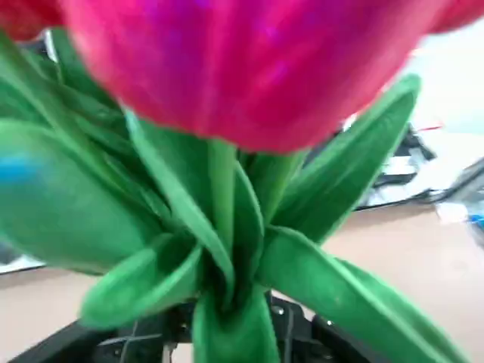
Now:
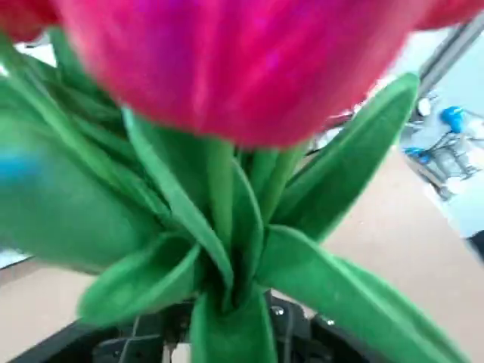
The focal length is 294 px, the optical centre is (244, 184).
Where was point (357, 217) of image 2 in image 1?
[404, 290]
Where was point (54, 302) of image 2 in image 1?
[60, 318]
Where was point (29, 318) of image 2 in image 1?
[32, 328]
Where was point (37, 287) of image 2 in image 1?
[48, 297]
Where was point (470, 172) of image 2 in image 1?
out of view
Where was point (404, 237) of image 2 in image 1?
[463, 327]
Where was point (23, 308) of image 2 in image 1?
[30, 316]
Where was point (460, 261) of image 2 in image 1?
out of view
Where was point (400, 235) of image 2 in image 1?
[457, 324]
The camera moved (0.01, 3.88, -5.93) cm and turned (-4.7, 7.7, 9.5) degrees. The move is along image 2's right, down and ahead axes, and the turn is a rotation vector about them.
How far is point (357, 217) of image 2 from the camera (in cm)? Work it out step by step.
Same point in image 1: (404, 290)
Lens distortion: small
With the camera's turn undone = (404, 290) rotated by (4.7, -7.7, -9.5) degrees = (365, 236)
Parallax in y = 236 - 217 = 19 px
Pixels from centre = 236 - 184 = 52 px
Depth = (focal length * move down - pixels from centre * move ahead) / parallax = (294 * 3.88 - 52 * (-5.93)) / 19 = (1140.72 - (-308.36)) / 19 = 1449.08 / 19 = 76.3 cm
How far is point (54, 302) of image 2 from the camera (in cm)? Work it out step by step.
Same point in image 1: (60, 318)
Lens distortion: small
With the camera's turn undone = (60, 318) rotated by (4.7, -7.7, -9.5) degrees = (34, 334)
Parallax in y = 334 - 302 = 32 px
Pixels from centre = 334 - 184 = 150 px
Depth = (focal length * move down - pixels from centre * move ahead) / parallax = (294 * 3.88 - 150 * (-5.93)) / 32 = (1140.72 - (-889.5)) / 32 = 2030.22 / 32 = 63.4 cm
